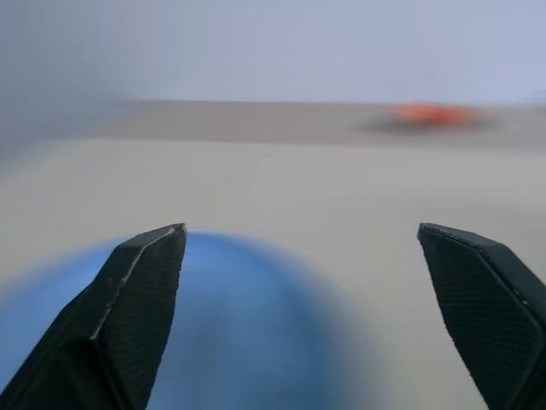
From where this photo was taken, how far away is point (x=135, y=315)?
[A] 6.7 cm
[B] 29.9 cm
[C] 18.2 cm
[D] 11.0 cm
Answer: A
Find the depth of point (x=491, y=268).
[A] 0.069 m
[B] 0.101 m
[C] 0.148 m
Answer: A
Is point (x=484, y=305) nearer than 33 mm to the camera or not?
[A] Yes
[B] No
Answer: B
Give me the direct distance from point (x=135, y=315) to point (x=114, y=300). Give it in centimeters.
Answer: 0.8 cm
